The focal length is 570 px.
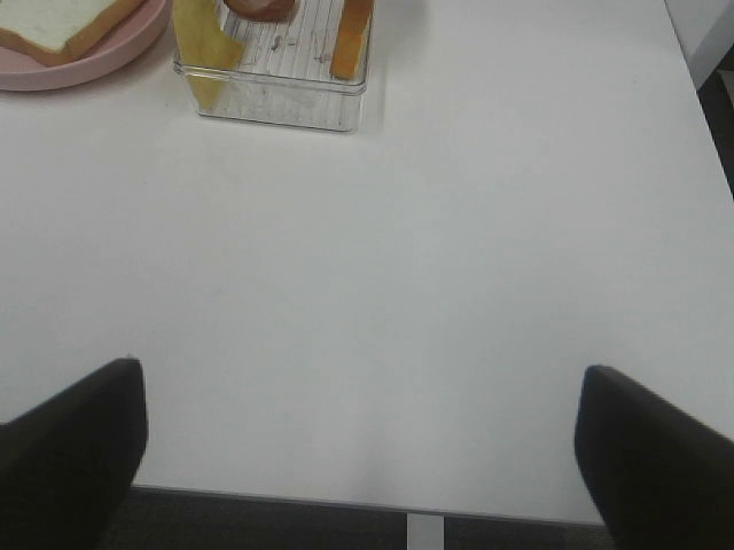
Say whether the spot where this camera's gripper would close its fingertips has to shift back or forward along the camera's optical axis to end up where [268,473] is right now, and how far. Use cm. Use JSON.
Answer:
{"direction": "forward", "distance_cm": 18.3}

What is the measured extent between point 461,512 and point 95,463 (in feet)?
0.804

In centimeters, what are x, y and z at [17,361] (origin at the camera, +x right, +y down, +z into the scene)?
(-19.4, 6.0, 32.2)

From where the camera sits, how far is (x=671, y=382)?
34.8cm

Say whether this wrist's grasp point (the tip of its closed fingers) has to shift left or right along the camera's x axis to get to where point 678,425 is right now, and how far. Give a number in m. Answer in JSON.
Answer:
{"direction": "right", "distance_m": 0.050}

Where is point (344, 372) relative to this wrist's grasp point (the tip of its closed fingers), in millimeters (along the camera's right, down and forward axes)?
(-13, 38, 214)

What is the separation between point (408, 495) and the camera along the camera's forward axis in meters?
0.303

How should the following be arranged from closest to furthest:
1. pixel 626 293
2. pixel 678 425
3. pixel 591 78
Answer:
pixel 678 425 < pixel 626 293 < pixel 591 78

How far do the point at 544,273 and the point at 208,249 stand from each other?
0.721 feet

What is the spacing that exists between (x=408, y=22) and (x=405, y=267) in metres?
0.245

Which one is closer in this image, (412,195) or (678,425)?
(678,425)

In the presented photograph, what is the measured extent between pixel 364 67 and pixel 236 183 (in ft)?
0.421

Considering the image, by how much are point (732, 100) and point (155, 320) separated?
53.5 cm

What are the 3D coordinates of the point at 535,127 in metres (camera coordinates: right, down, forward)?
(0.130, -0.098, 0.447)

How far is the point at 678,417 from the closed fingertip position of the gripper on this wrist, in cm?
5.7

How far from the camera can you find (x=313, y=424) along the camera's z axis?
317mm

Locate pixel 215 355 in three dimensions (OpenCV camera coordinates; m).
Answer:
(-0.088, 0.059, 0.333)

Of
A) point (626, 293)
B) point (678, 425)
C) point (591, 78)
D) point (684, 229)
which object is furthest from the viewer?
point (591, 78)

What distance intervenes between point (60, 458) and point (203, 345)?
25.4cm

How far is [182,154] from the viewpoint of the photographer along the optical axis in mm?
407

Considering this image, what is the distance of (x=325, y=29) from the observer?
1.599 feet

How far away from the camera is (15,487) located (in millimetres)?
76

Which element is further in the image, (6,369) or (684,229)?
(684,229)

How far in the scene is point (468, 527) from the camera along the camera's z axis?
30.0cm

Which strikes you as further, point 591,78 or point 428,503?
point 591,78

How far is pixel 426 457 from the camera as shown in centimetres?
31.4

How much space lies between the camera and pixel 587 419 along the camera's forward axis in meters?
0.117
